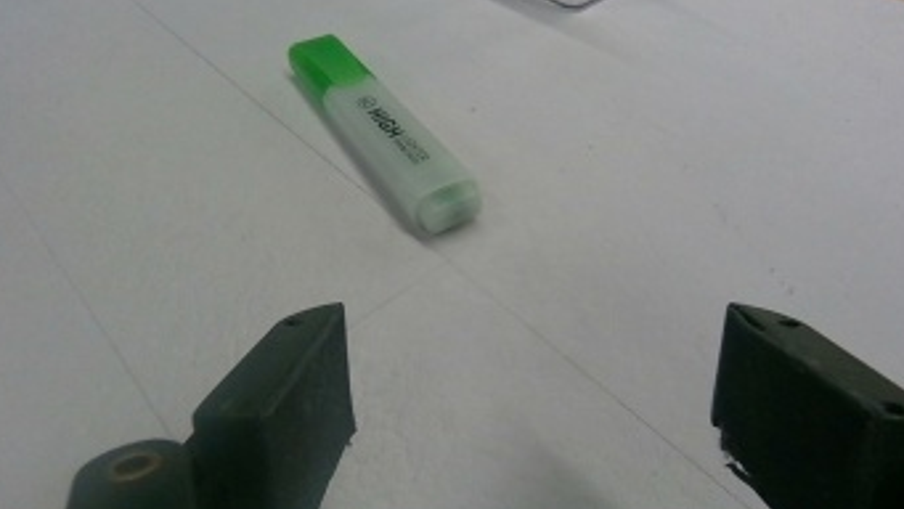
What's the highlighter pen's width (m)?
Close to 0.024 m.
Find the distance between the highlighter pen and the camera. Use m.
0.194 m.
